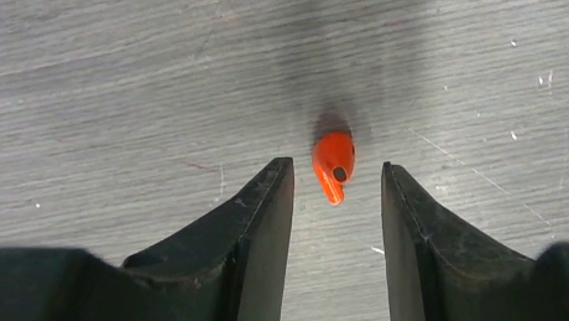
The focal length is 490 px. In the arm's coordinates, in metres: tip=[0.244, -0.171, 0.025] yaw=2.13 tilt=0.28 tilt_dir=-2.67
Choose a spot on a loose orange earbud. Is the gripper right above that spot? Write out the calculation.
Loose orange earbud: pixel (333, 161)
Where the gripper would land: (334, 162)
Error right in the picture ≈ -0.001 m
Error up in the picture ≈ -0.001 m
Picture right, in the arm's axes = (cos(yaw), sin(yaw)) = (cos(2.13), sin(2.13)) = (-0.531, 0.848)
Picture up, in the arm's axes = (-sin(yaw), cos(yaw)) = (-0.848, -0.531)
Move = error right × picture right + error up × picture up = -0.001 × (-0.531, 0.848) + (-0.001) × (-0.848, -0.531) = (0.001, 0.000) m
Target = tip + move = (0.244, -0.171) + (0.001, 0.000) = (0.245, -0.171) m
Distance to move = √(0.001² + 0.000²) = 0.001 m
Lined up (within 0.02 m)? 0.001 < 0.02, so yes
